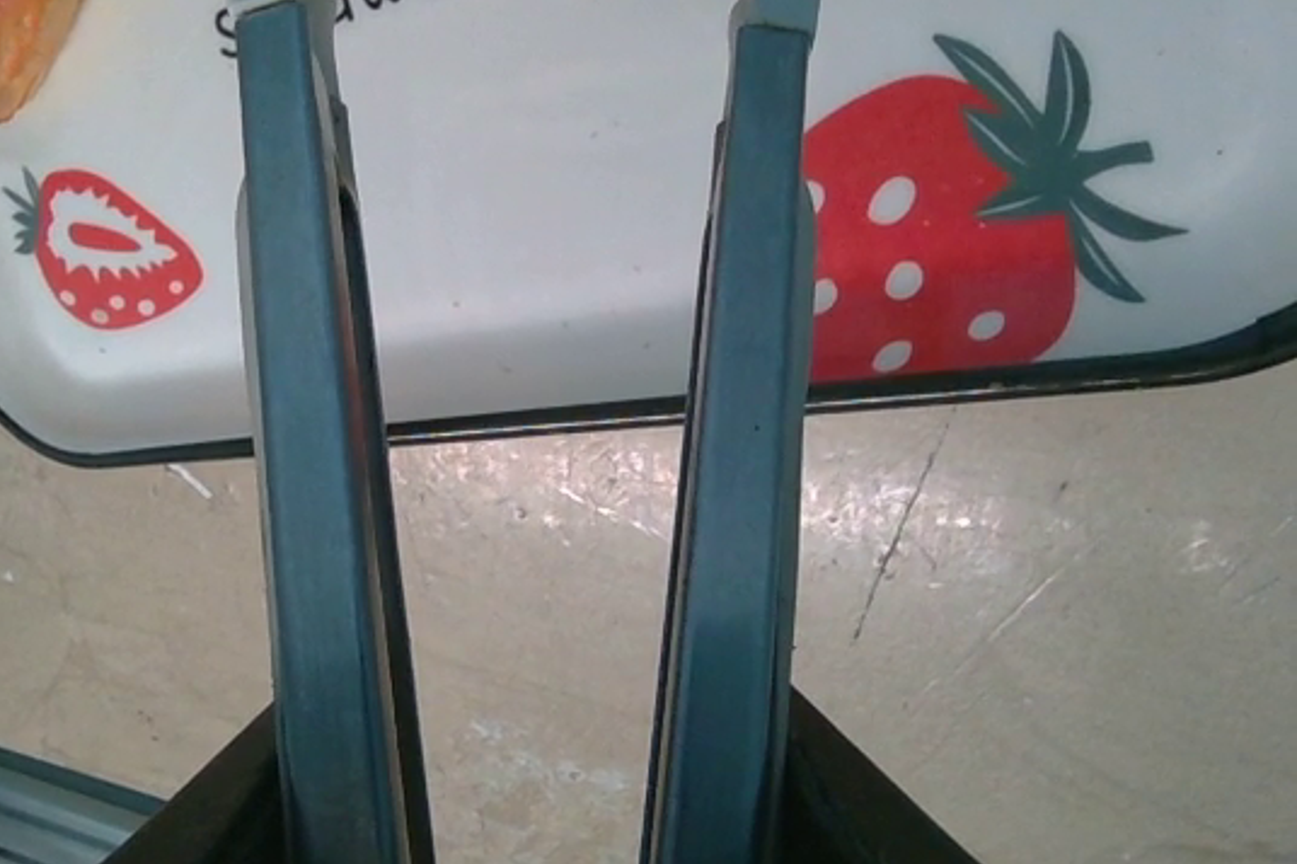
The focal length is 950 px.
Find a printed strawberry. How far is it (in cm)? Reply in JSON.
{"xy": [961, 211], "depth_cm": 17.9}
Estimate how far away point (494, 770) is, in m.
0.288
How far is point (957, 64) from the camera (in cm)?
17.1
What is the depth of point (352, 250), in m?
0.084
